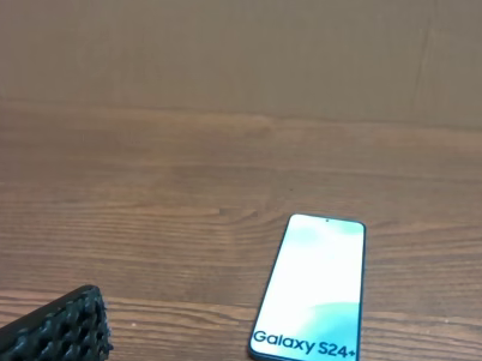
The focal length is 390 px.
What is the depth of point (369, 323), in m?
0.291
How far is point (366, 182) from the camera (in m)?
0.462
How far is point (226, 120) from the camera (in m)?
0.594
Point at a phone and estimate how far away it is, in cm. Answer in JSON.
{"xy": [305, 334], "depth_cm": 27.1}
